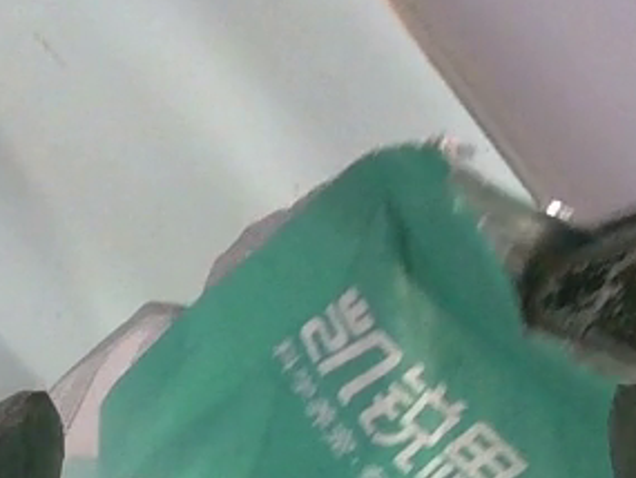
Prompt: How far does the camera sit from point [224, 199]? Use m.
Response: 0.578 m

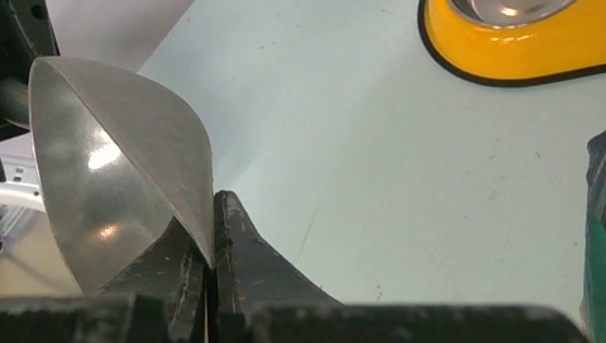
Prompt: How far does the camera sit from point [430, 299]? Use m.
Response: 0.526 m

